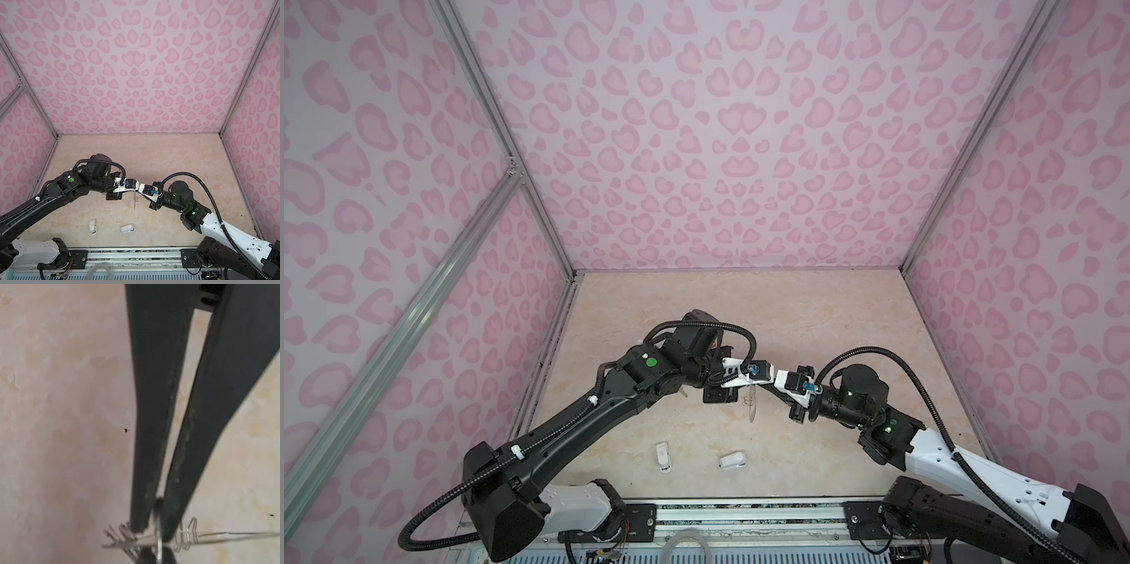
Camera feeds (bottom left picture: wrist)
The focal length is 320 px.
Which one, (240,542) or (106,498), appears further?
(106,498)

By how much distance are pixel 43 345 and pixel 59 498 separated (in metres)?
0.20

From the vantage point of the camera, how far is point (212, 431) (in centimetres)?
7.8

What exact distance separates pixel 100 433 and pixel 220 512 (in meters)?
0.16

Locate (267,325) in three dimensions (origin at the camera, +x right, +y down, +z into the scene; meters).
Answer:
(0.028, -0.020, 0.067)

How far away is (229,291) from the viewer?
6.7 centimetres

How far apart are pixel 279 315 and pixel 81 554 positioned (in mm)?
343

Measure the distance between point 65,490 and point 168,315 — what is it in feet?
1.12

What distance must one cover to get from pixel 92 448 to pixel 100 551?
10.2 cm

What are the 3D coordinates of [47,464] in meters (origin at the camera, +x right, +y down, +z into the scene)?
(-0.111, 0.043, 0.402)

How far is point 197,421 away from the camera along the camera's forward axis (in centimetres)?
7.7

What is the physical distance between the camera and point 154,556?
91 millimetres

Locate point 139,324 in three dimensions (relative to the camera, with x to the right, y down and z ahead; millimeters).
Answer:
(0, -22, 73)

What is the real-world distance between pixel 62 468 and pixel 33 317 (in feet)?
0.71

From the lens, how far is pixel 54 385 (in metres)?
0.42

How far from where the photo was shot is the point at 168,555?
9.2cm

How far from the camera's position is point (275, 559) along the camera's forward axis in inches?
11.59

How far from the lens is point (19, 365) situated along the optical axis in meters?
0.45

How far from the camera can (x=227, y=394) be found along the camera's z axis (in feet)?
0.24
